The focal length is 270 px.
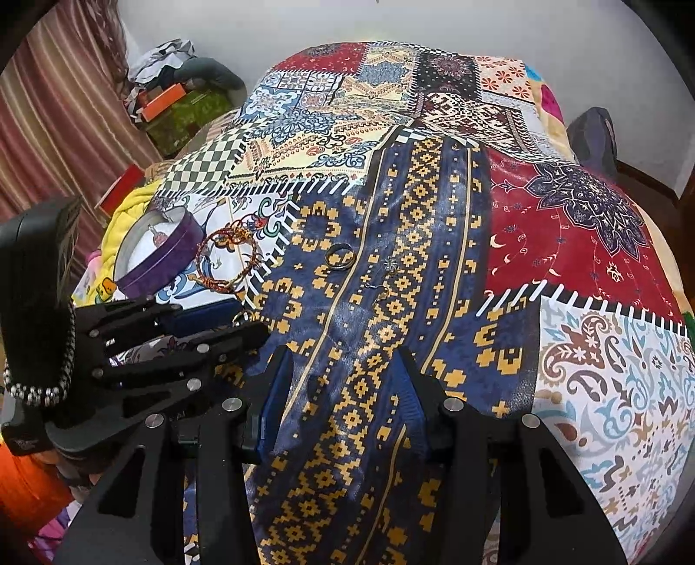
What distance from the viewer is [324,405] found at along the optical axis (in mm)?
134

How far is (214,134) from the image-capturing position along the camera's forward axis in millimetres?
886

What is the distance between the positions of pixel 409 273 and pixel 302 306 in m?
0.071

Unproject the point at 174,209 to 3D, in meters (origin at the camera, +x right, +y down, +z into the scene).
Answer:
(-0.160, -0.076, 0.218)

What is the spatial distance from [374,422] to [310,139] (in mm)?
246

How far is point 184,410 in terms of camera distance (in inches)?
3.60

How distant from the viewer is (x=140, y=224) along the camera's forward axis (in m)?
0.233

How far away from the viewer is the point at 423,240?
0.570ft

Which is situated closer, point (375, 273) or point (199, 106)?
point (375, 273)

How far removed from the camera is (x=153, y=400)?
91 mm

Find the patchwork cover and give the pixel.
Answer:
[565,244]

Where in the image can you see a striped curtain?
[52, 131]

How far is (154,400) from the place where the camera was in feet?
0.299

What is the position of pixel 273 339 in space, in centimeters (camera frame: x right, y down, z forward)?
(-4.1, 3.2, 16.1)

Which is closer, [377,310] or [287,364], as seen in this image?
[287,364]

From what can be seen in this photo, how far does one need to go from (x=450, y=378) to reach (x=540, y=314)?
0.048 metres

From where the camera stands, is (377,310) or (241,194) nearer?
(377,310)

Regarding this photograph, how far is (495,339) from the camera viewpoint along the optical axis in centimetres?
9.8

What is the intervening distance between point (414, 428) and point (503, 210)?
0.509ft
